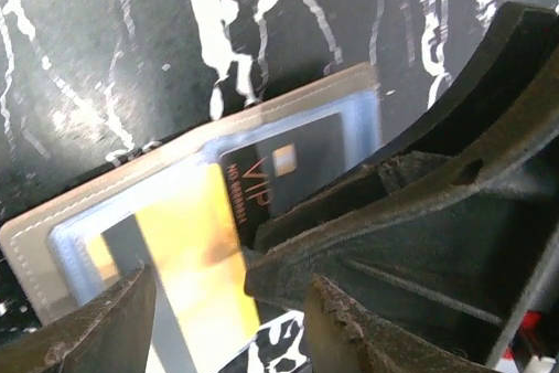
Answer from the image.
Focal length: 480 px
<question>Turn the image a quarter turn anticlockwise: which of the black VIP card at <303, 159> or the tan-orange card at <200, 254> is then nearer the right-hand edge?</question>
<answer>the tan-orange card</answer>
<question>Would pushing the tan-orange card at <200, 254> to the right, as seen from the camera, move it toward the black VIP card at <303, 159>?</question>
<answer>yes</answer>
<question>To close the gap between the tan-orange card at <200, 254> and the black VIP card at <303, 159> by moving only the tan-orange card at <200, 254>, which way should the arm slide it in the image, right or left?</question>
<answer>right</answer>
